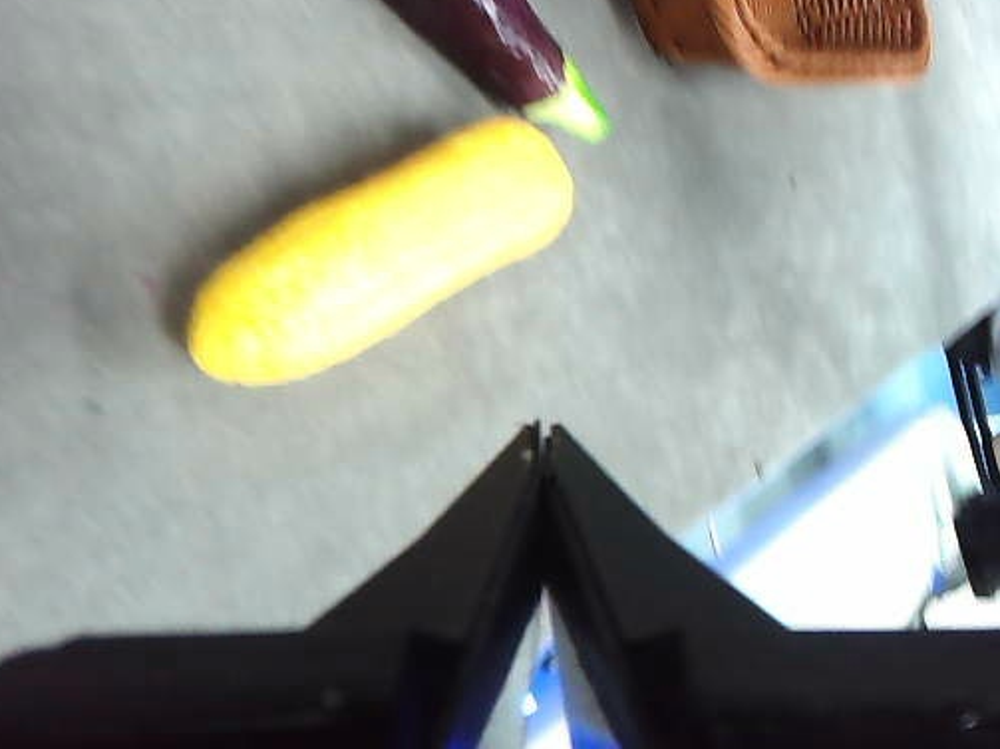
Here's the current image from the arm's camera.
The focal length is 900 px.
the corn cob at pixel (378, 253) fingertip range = 120 millimeters
